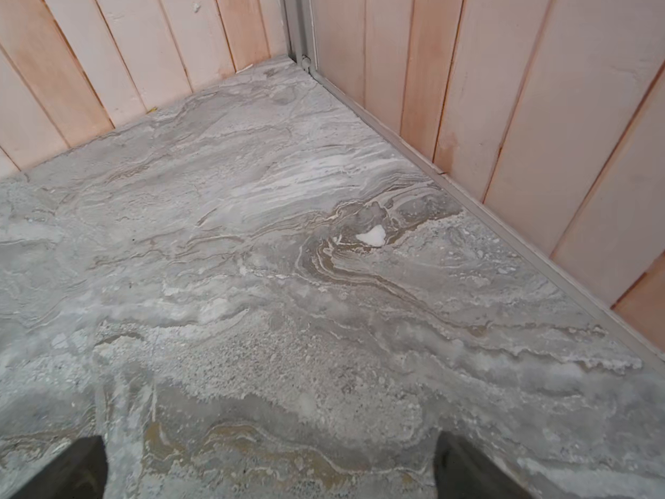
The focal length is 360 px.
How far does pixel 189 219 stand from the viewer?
312 mm

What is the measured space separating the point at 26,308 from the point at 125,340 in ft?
0.368

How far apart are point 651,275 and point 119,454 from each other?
0.334 meters

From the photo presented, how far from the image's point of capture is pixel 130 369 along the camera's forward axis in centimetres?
23.1

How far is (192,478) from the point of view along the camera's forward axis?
0.626ft

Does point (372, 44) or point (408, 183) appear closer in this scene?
point (408, 183)

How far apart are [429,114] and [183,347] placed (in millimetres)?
289

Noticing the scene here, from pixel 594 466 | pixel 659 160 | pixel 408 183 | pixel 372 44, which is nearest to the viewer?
pixel 594 466

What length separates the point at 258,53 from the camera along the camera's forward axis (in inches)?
19.00

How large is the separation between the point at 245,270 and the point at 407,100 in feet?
0.755

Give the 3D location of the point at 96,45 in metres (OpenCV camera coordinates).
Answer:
(-0.282, -0.228, 0.388)

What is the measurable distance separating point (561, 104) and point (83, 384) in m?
0.363

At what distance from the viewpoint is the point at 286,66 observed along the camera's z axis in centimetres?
46.2

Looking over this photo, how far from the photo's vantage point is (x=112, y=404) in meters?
0.217

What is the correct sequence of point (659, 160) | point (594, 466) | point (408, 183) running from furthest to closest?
1. point (408, 183)
2. point (659, 160)
3. point (594, 466)

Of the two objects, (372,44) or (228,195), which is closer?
(228,195)

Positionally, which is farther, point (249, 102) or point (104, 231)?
point (249, 102)

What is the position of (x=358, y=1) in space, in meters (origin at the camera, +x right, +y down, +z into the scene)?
(0.024, -0.243, 0.387)

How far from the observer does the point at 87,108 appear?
420mm

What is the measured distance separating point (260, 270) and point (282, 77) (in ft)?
0.919

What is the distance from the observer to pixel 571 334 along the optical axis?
22.9 cm

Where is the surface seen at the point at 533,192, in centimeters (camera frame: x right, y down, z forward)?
(14.5, -3.9, 29.5)

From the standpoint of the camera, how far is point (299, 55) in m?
0.491
